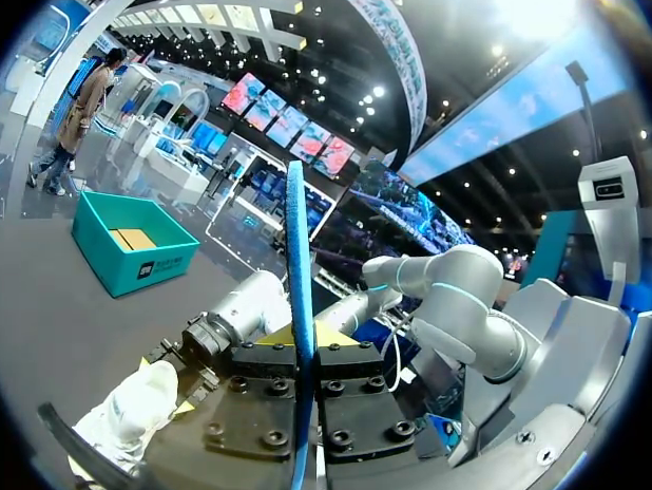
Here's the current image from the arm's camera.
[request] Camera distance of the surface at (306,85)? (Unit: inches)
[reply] The depth is 210.0 in.
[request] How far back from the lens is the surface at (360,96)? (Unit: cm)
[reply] About 457.8 cm.
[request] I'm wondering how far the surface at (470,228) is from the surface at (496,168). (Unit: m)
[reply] roughly 2.998 m
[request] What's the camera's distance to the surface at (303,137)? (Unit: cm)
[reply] The surface at (303,137) sits about 644.3 cm away.
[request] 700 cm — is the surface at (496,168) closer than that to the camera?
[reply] yes
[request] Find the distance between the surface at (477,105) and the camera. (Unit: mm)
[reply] Somewhere near 2650 mm.
